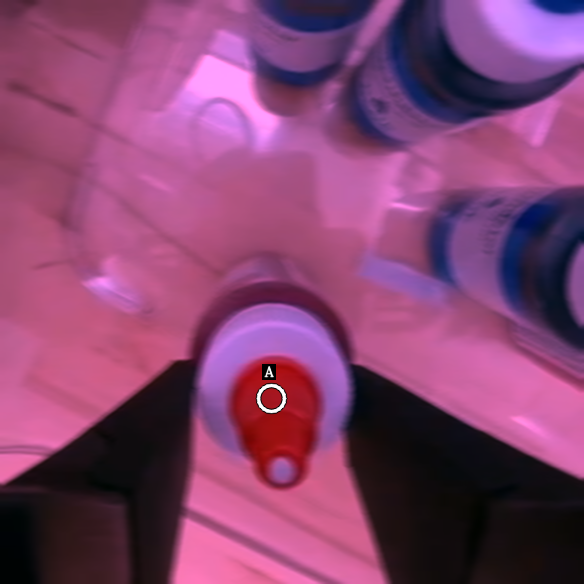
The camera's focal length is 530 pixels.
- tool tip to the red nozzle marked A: 0.03 metres
